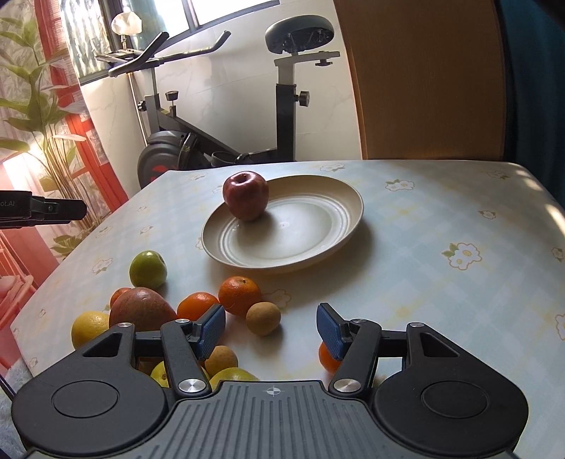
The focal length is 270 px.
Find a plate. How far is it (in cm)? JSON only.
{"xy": [317, 226], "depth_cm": 30.6}
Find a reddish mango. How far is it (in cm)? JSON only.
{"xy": [141, 309], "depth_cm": 18.5}
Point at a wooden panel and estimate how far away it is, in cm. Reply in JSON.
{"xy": [423, 77], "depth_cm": 33.5}
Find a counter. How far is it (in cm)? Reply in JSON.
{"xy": [423, 282], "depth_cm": 20.9}
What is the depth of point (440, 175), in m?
0.345
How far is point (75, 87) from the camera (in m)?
0.612
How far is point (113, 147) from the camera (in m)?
1.112
